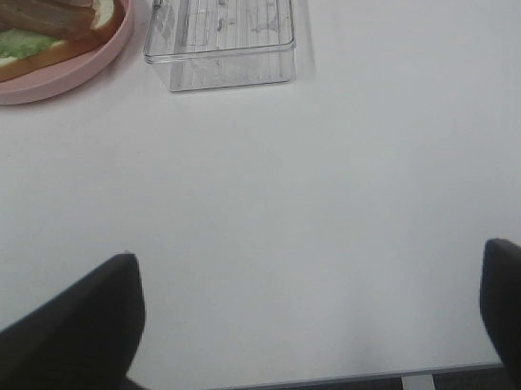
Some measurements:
the plate at [43, 83] left/right of gripper ... Left.
